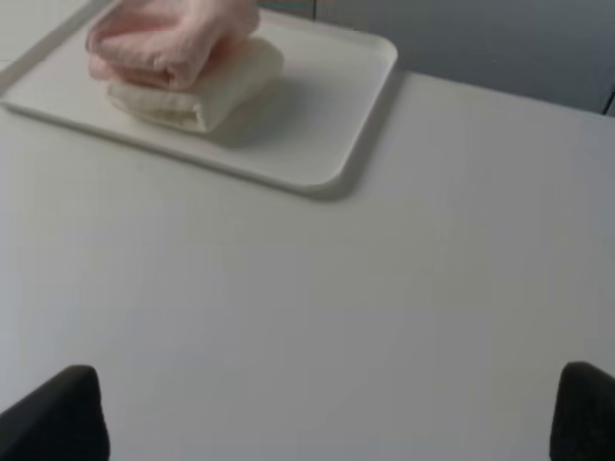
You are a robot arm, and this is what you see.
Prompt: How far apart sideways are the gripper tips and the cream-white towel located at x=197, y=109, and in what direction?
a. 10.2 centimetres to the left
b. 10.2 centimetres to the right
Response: a.

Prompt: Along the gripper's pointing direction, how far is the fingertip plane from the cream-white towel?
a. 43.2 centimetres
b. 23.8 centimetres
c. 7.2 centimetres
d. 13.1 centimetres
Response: a.

